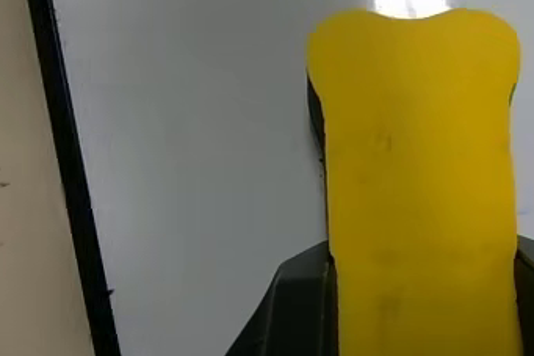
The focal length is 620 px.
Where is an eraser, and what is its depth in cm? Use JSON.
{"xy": [417, 240], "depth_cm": 8.9}
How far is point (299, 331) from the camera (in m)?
0.07
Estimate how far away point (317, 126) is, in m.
0.11
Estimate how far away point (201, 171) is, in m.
0.11
